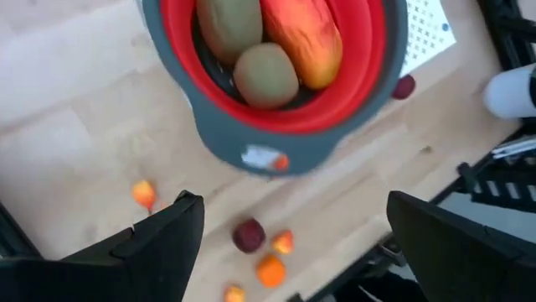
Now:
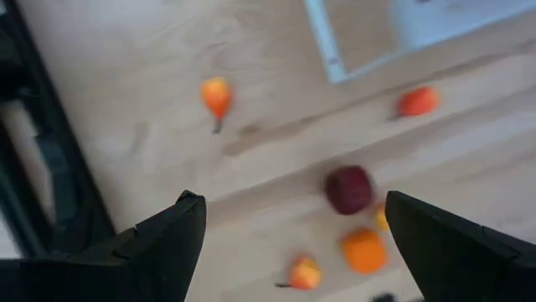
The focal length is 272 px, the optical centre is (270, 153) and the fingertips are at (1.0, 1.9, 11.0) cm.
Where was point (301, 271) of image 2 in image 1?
[229, 297]
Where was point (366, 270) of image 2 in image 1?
[274, 283]
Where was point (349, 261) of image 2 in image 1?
[261, 280]
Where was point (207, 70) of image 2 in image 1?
[133, 176]
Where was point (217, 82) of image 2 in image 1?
[143, 186]
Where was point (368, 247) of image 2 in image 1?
[272, 267]
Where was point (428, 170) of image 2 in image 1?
[300, 206]
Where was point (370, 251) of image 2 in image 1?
[273, 270]
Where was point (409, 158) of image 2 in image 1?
[285, 203]
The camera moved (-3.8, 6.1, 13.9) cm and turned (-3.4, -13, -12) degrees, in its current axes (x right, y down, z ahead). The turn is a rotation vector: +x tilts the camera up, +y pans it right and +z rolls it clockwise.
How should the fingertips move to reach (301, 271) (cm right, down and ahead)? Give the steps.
Same point in image 1: (229, 297)
Lens distortion: small
Without the rotation = (229, 297) rotated by (3.4, 13, 12) degrees = (265, 270)
Shift in x = 265 − 301 = -36 px
Pixels from centre = 265 − 270 = -5 px
Depth = (focal length × move right − pixels from centre × move ahead) ÷ shift = (272 × (-3.8) − (-5) × 13.9) ÷ (-36) = (-1033.6 − (-69.5)) ÷ (-36) = -964.1 ÷ (-36) = 26.8 cm
Right of the camera = (x − centre x) × depth ÷ focal length = (301 − 270) × 26.8 ÷ 272 = 3.1 cm
Down from the camera = (y − centre y) × depth ÷ focal length = (271 − 153) × 26.8 ÷ 272 = 11.6 cm
Offset = (right, down, depth) − fingertips = (3.1, 11.6, 26.8) − (1.0, 1.9, 11.0) = (2.1, 9.7, 15.8) cm
Between the fingers? no
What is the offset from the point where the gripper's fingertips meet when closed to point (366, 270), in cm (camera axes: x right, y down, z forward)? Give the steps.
Same point in image 1: (274, 283)
Lens distortion: small
Without the rotation = (274, 283) rotated by (3.4, 13, 12) degrees = (310, 270)
Shift in x = 310 − 366 = -56 px
Pixels from centre = 310 − 270 = 40 px
Depth = (focal length × move right − pixels from centre × move ahead) ÷ shift = (272 × (-3.8) − 40 × 13.9) ÷ (-56) = (-1033.6 − 556) ÷ (-56) = -1589.6 ÷ (-56) = 28.4 cm
Right of the camera ≈ 10.2 cm
Down from the camera ≈ 12.3 cm
Offset = (right, down, depth) − fingertips = (10.2, 12.3, 28.4) − (1.0, 1.9, 11.0) = (9.2, 10.4, 17.4) cm
Between the fingers? no
